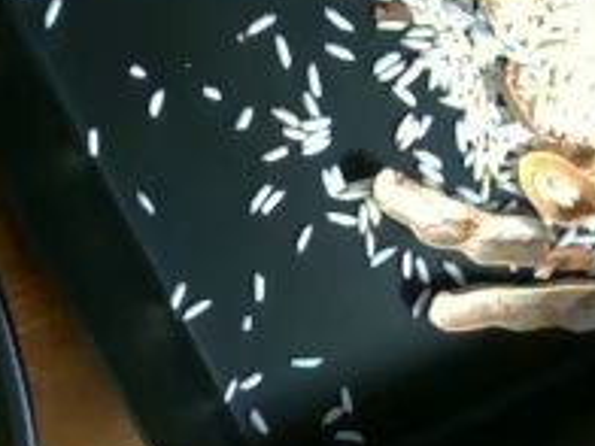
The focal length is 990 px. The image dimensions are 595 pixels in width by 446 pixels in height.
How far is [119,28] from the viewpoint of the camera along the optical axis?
0.213m

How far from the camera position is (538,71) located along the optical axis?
21.2 cm

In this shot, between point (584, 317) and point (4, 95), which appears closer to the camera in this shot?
point (4, 95)

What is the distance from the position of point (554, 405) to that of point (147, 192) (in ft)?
0.335

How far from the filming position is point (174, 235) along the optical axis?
0.724 feet

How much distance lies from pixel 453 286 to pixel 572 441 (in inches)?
1.62

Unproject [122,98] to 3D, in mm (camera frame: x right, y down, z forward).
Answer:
(-38, -27, 215)

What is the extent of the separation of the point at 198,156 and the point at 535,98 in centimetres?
7.1

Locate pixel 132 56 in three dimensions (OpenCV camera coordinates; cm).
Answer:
(-3.6, -3.6, 21.4)

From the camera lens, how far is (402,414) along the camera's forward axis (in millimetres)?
229

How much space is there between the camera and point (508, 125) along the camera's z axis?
0.219 m

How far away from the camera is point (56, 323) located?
22.6cm

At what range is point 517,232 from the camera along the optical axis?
220mm

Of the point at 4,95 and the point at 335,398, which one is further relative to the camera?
the point at 335,398

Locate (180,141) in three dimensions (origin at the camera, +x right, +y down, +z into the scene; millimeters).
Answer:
(-26, -18, 217)

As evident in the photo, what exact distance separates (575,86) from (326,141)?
52 mm

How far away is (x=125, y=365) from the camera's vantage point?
0.634 ft

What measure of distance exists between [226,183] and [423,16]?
0.054 m

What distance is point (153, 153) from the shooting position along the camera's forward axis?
0.218 m

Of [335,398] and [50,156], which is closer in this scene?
[50,156]

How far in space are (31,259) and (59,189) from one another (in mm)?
25
